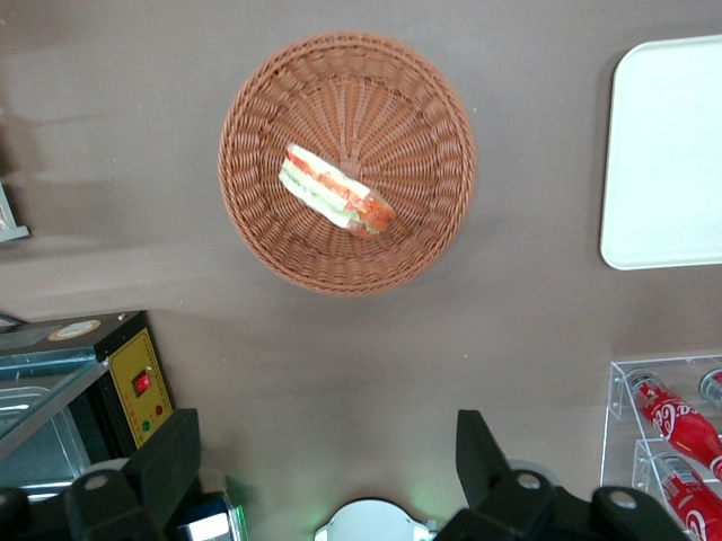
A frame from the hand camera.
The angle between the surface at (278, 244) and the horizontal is 62 deg.
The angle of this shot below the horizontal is 73 deg.
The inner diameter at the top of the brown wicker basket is 27.3 cm.
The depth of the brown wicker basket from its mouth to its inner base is 4.6 cm.
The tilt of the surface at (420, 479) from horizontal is 0 deg.
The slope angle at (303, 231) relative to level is 3 deg.
